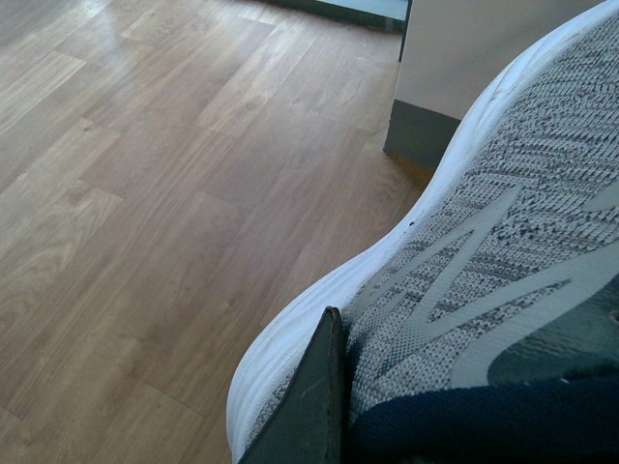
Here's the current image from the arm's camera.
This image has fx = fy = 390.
**Distance of the surface at (190,241) from the lens?
A) 24.2 inches
B) 15.0 inches**
A) 24.2 inches

**Taking depth into account, what's the distance between the surface at (149,427) and the surface at (409,185)?
A) 20.8 inches
B) 46.8 inches
C) 31.2 inches**
A) 20.8 inches

**From the surface at (490,168), how far is the surface at (20,449)?
A) 23.9 inches
B) 14.7 inches**
A) 23.9 inches

**Tell me if the surface at (409,185) is beyond 11 inches from the camera.
A) No
B) Yes**
B) Yes

**What distance separates the surface at (20,449) from the camera?
A) 10.7 inches
B) 18.4 inches
C) 6.2 inches
D) 3.6 inches**
B) 18.4 inches

**So how far away from us is the surface at (149,427) in this picture?
A) 8.9 inches
B) 18.7 inches**
B) 18.7 inches

**Could you check which is nearer to the camera, the surface at (490,168) or the surface at (405,446)?
A) the surface at (405,446)
B) the surface at (490,168)**
A) the surface at (405,446)

